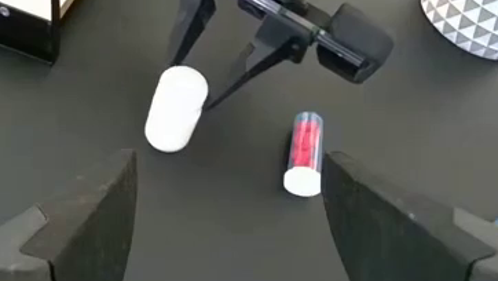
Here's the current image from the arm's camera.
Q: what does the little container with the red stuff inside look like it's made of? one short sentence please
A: it looks like it's made of clear plastic with a white cap.
Q: The bottle at (x=178, y=108) — depth? (Unit: centimeters) Number only.
A: 28.3
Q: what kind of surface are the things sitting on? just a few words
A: a plain dark grey surface
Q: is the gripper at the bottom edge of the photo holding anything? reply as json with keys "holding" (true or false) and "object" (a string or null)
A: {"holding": false, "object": null}
